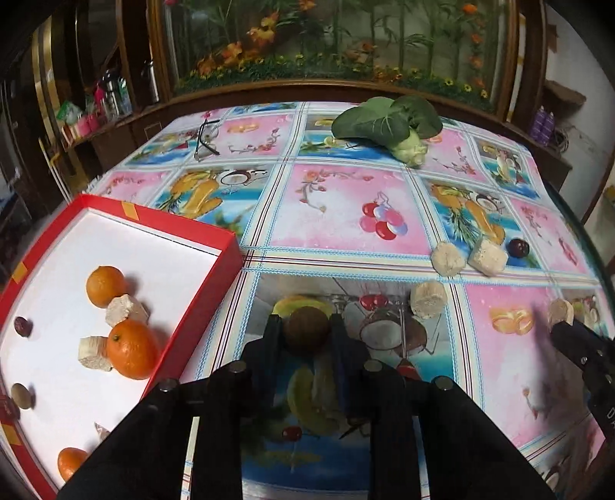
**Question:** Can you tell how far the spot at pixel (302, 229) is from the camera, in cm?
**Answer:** The camera is 17.6 cm from the spot at pixel (302, 229).

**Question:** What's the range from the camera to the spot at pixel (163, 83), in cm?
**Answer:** It's roughly 79.7 cm from the lens.

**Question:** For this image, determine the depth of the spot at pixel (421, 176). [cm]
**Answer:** Around 23.2 cm.

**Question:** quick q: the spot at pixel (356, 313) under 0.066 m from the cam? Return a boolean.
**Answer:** false

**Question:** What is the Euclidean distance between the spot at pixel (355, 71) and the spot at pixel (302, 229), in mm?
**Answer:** Somewhere around 1061 mm.

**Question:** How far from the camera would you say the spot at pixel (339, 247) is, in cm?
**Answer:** 16.4 cm, roughly.

